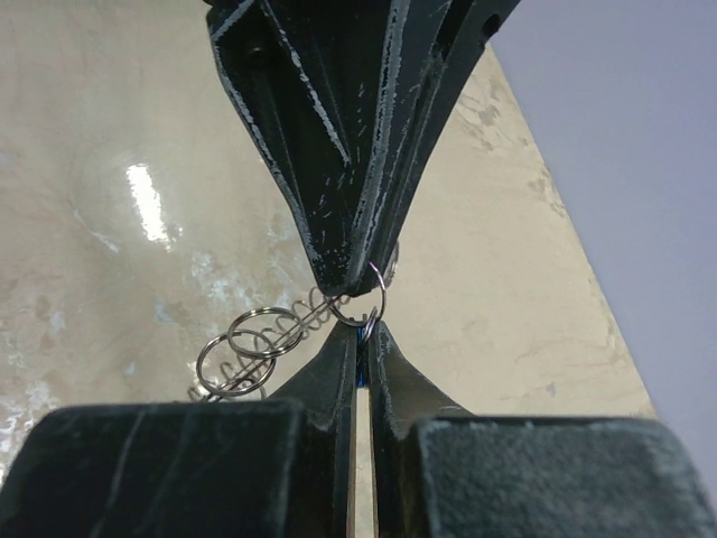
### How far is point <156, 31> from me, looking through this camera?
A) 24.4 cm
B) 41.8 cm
B

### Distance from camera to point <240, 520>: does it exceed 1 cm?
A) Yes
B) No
A

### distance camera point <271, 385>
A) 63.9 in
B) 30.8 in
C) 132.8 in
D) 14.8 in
D

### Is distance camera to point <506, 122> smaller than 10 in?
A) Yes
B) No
B

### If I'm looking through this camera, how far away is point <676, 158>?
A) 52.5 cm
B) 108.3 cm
A

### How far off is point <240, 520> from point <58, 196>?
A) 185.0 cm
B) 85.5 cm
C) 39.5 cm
C

